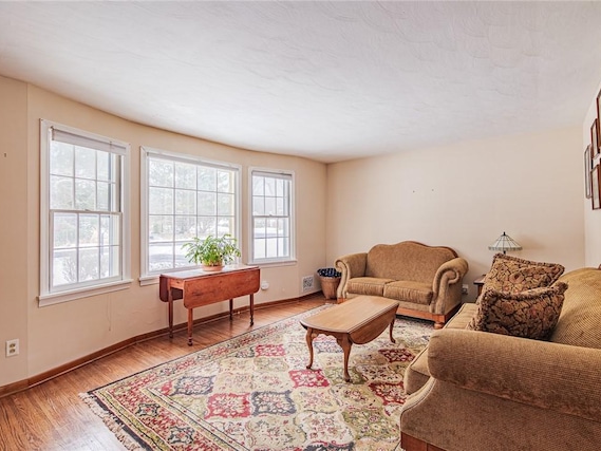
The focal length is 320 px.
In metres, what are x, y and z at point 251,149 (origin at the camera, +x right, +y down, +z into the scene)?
(-0.68, -1.07, 4.52)

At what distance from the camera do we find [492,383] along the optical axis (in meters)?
1.19

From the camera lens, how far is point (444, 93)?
2607mm

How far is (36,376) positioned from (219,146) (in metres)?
2.93

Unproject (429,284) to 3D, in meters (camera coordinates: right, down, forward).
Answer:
(1.65, 0.75, 4.01)

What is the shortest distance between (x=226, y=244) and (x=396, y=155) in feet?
9.33

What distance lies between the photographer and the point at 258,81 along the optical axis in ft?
7.96

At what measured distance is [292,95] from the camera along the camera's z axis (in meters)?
2.68

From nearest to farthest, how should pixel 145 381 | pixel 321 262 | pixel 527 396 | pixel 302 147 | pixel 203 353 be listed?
1. pixel 527 396
2. pixel 145 381
3. pixel 203 353
4. pixel 302 147
5. pixel 321 262

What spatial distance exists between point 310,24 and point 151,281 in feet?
9.62

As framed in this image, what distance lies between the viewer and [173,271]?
3705mm

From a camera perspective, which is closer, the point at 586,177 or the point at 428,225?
the point at 586,177

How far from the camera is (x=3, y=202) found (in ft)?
7.76

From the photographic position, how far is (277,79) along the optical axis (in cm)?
239

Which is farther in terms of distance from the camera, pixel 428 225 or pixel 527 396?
pixel 428 225

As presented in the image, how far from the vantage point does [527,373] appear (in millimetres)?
1119

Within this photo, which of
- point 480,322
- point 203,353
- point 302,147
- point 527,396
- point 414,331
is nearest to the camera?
point 527,396

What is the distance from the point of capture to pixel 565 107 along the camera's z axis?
2.92 m

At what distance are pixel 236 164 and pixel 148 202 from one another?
1312mm

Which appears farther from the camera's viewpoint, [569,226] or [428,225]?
[428,225]

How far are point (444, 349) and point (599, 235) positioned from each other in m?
2.37

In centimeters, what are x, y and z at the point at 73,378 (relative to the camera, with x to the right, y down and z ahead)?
(-177, 120, 256)

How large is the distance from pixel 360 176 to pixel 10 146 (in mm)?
4204
